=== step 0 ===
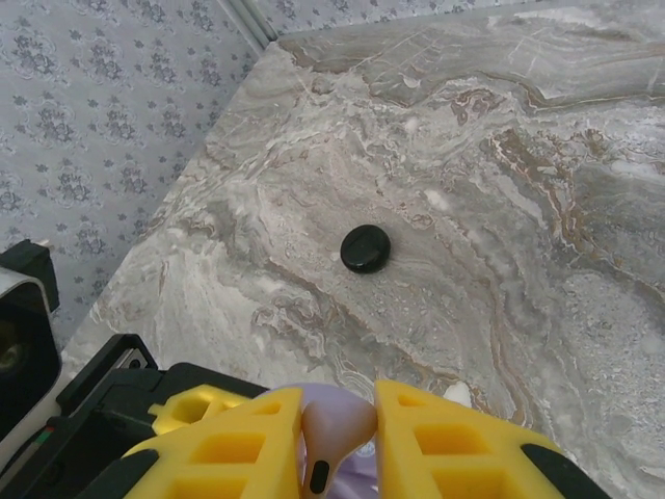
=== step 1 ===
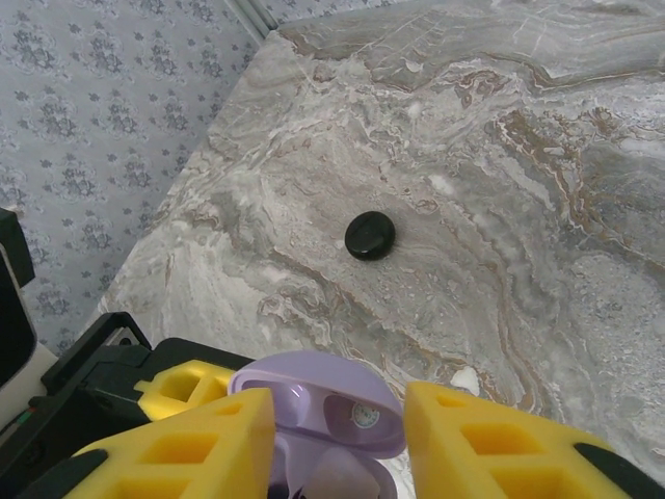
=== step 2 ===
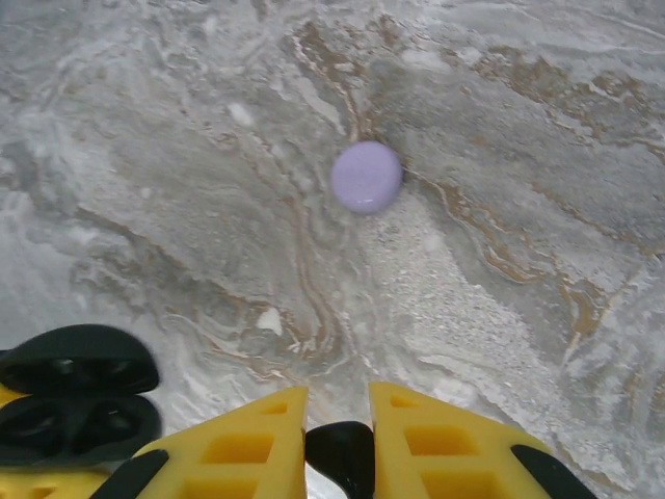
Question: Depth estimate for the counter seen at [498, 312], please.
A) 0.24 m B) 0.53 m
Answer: A

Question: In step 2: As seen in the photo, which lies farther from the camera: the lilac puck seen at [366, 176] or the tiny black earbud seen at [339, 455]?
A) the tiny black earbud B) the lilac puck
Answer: B

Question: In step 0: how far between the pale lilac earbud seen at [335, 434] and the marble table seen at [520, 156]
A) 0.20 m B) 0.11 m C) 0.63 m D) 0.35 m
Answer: D

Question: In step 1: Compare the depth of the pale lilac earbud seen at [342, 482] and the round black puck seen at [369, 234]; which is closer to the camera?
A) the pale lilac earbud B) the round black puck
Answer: A

